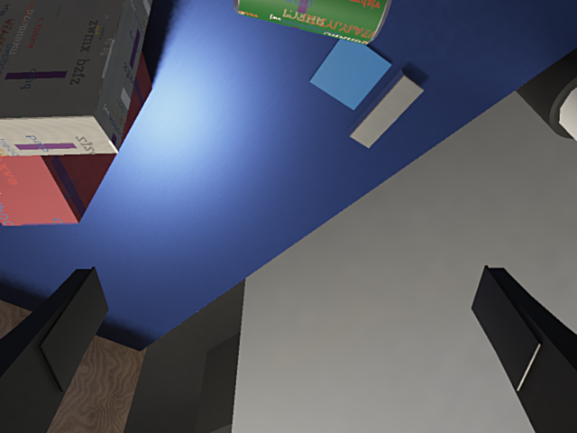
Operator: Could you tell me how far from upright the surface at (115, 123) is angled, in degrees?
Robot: 0
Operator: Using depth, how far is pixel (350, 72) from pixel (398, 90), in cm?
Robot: 5.3
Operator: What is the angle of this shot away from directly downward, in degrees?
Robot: 44
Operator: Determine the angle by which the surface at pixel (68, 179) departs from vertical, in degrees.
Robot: 0
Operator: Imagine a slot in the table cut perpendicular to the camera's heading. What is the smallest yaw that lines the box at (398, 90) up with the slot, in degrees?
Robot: 56
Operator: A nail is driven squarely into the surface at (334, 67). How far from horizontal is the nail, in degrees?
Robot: 90
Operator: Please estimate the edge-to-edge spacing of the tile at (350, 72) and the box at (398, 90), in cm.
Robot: 1.2
